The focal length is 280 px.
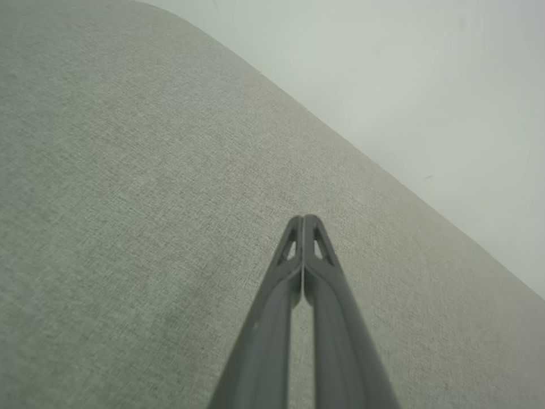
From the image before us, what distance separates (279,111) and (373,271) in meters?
0.231

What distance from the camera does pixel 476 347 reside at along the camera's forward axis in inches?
9.57

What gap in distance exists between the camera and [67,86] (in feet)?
0.692

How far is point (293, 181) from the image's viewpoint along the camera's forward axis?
262 millimetres

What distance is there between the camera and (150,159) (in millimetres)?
202

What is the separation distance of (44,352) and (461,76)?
2.199 ft

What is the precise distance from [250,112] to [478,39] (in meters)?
0.466

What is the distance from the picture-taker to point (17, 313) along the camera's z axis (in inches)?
4.90

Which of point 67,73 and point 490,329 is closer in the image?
point 67,73

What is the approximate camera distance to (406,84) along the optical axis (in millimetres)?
530

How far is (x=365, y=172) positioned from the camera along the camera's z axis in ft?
1.241

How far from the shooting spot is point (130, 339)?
13.7cm

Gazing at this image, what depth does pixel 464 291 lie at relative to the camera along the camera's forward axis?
299 mm

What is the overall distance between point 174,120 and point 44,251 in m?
0.139

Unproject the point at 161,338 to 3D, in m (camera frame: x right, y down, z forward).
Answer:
(-0.056, 0.069, 0.142)

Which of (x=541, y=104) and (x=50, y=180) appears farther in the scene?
(x=541, y=104)

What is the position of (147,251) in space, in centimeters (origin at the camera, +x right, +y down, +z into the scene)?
(-7.1, 2.7, 16.3)

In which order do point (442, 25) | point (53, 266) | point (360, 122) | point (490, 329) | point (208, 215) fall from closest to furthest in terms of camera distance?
point (53, 266), point (208, 215), point (490, 329), point (442, 25), point (360, 122)

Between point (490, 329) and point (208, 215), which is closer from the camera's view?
point (208, 215)

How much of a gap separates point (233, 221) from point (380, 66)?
496 millimetres

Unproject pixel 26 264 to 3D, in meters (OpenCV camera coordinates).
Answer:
(-0.117, 0.029, 0.136)

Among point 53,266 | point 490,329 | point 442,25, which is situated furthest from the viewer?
point 442,25

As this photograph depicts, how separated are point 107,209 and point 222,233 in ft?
0.224
